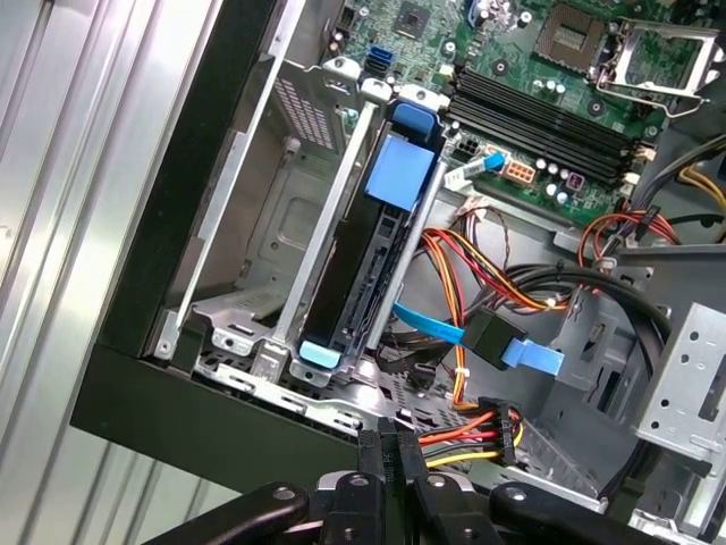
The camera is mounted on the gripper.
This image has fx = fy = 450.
Taking the disk at (366, 267) as the closer one, how much farther is the surface at (45, 393)? (in centimeters) No need to be exact.
16
Taking the surface at (248, 312) as the closer one, how much farther is the surface at (470, 130)? (in centimeters) No need to be exact.
9
Taking the black power connector at (499, 435) as the closer one, how much farther is the surface at (456, 335)? (in centimeters) No need to be exact.
6
Taking the surface at (218, 451) as the closer one, how much farther is the surface at (581, 168)? (in centimeters) No need to be exact.
14
depth of the surface at (429, 362)
(in centimeters) No need to be exact.
28
